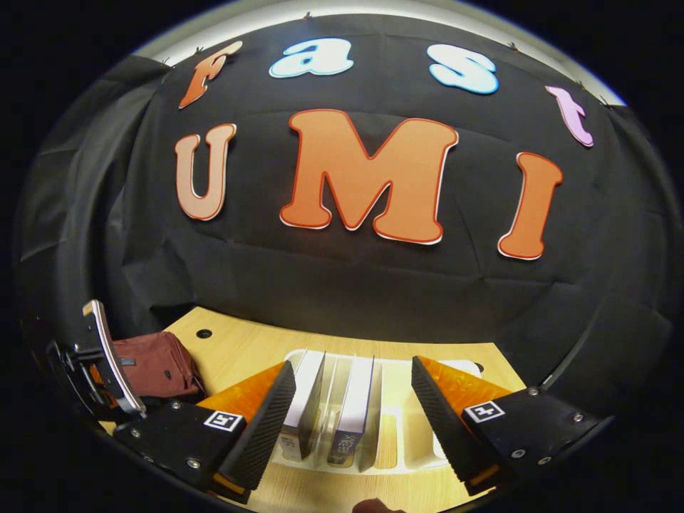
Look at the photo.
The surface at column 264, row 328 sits 26.0 in from the camera.
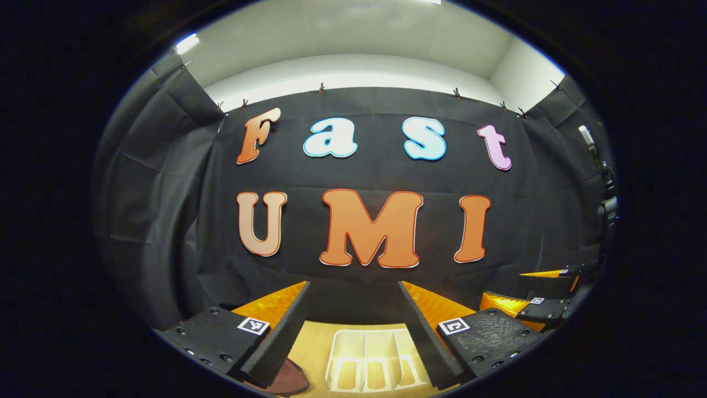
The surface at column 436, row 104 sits 27.4 in from the camera.
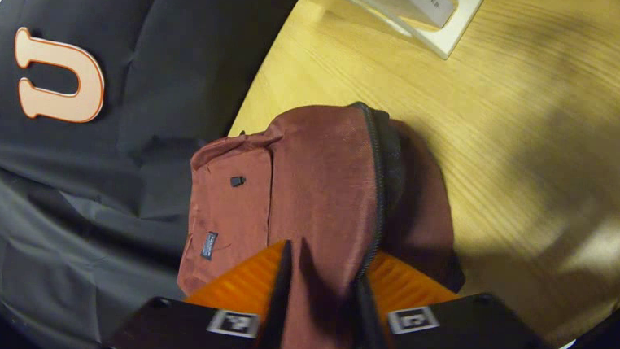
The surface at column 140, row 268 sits 23.7 in from the camera.
